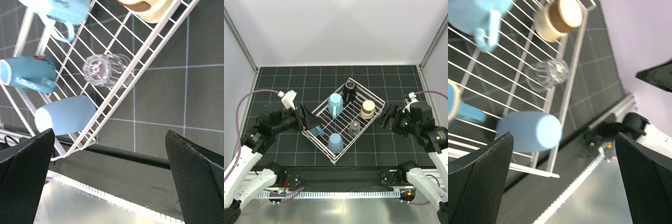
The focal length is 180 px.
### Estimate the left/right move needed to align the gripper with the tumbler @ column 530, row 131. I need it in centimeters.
left 5.1

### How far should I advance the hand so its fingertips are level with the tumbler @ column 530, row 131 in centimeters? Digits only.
7.1

